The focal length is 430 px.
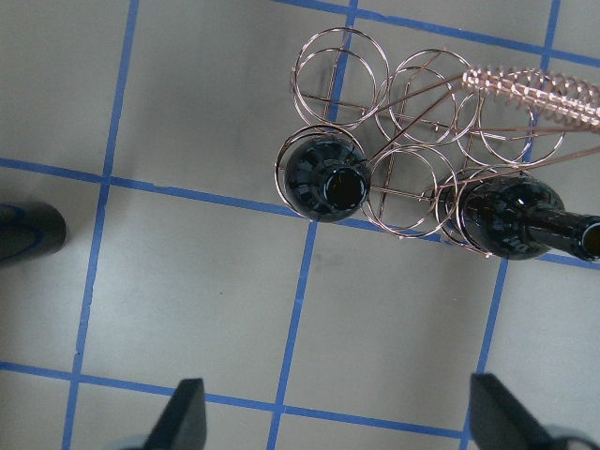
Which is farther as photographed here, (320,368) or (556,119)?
(320,368)

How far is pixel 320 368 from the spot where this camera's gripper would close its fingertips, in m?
0.382

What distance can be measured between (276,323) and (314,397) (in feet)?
0.339

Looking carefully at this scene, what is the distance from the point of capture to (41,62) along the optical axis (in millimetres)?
481

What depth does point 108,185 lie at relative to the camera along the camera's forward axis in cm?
49.5

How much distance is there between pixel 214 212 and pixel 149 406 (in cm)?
24.6

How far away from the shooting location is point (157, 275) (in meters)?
0.506

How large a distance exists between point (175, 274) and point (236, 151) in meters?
0.160

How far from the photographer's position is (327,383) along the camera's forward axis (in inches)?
20.66

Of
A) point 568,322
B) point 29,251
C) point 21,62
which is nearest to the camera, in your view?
point 29,251

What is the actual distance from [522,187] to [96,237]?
44.6cm

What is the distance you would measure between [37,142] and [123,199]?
4.48 inches

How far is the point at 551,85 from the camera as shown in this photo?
191 mm

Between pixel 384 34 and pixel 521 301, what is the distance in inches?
14.10

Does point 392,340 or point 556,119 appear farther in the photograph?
point 392,340

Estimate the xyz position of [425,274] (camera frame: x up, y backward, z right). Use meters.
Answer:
(-0.062, -0.519, 0.143)

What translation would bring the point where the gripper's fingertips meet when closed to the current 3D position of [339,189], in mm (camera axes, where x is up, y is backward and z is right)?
(79, -95, 9)

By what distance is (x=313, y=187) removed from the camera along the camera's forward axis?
0.317 metres

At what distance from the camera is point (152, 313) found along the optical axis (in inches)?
20.03

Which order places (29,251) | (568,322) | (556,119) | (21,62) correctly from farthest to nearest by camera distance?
(568,322) → (21,62) → (29,251) → (556,119)

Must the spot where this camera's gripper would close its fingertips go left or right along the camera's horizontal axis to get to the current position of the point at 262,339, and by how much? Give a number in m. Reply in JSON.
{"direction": "left", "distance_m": 0.063}

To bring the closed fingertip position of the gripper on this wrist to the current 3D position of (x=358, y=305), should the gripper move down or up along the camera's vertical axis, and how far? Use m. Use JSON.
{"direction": "down", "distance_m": 0.039}

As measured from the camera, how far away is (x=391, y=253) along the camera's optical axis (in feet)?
1.691

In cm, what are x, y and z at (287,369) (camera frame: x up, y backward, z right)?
(-17.8, -52.1, -2.2)

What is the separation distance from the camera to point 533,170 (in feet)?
1.695

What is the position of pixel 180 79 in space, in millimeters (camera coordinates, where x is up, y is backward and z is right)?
(162, -489, -141)

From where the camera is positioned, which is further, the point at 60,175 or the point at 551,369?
the point at 551,369
